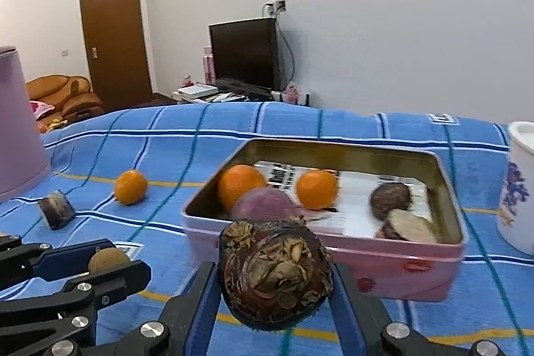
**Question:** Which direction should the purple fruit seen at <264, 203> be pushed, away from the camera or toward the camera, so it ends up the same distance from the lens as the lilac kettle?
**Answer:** away from the camera

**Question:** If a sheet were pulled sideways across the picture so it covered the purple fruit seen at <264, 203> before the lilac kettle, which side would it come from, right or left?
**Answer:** right

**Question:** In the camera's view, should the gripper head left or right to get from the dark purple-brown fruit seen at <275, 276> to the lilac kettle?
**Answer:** left

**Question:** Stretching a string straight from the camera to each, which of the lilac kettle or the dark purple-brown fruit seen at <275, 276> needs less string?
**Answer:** the dark purple-brown fruit

